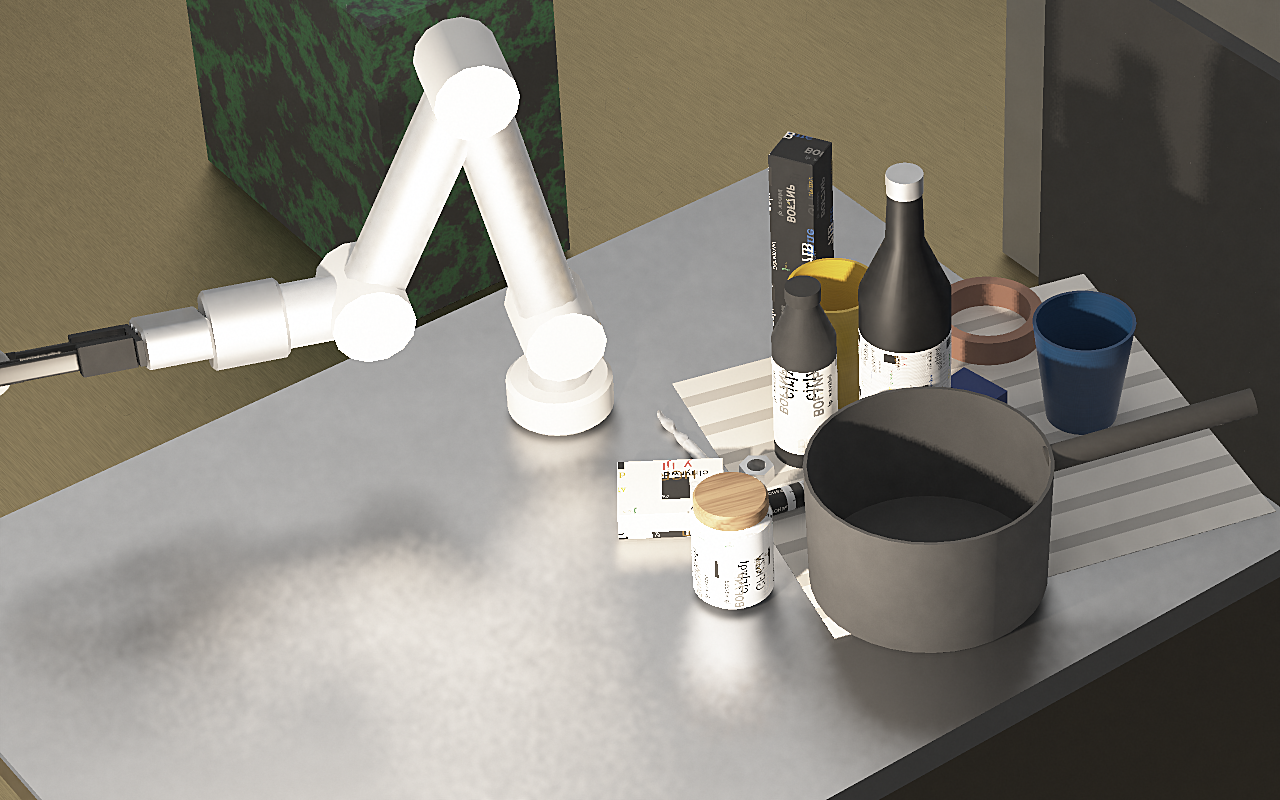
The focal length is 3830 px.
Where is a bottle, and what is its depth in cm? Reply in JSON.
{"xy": [802, 369], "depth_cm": 316.7}
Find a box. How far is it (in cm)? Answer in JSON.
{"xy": [798, 208], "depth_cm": 327.9}
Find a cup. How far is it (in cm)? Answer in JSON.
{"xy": [1083, 358], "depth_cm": 318.6}
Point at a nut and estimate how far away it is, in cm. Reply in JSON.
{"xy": [758, 468], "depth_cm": 323.0}
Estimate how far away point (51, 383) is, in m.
4.915
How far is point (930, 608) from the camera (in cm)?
301.3
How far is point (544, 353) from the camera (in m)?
3.229
